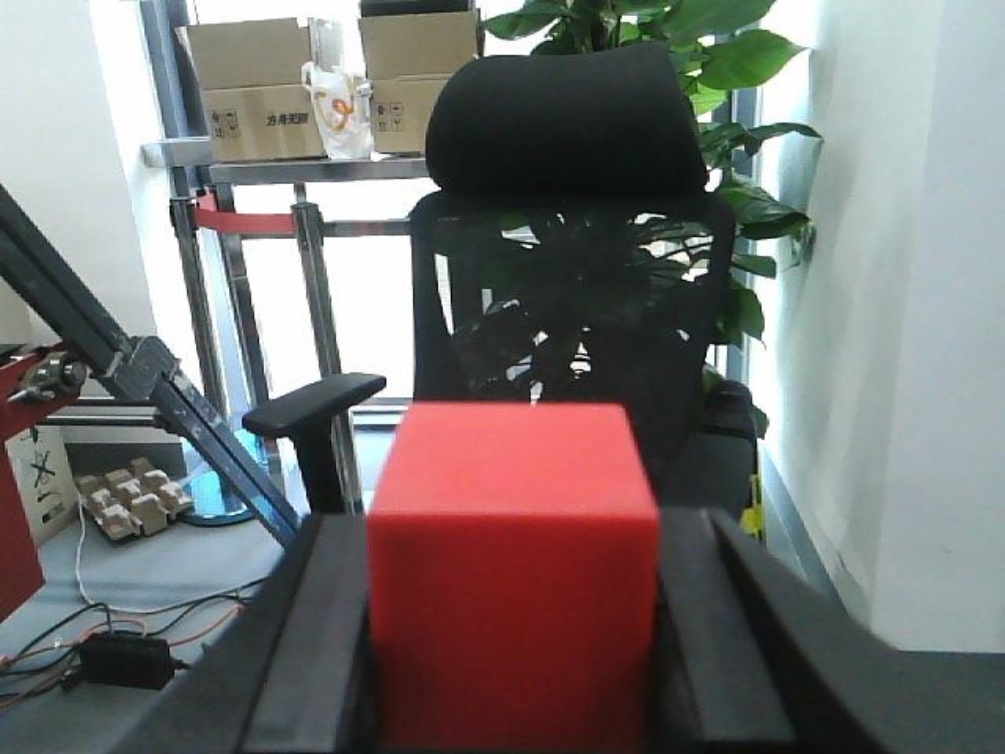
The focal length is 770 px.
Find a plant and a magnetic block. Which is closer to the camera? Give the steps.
Plant: pixel (749, 60), depth ≈ 161.1 cm
Magnetic block: pixel (511, 566), depth ≈ 7.9 cm
Compare the depths: 7.9 < 161.1
Closer to the camera: magnetic block
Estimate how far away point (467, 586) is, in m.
0.080
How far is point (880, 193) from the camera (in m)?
1.248
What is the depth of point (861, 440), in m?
1.343
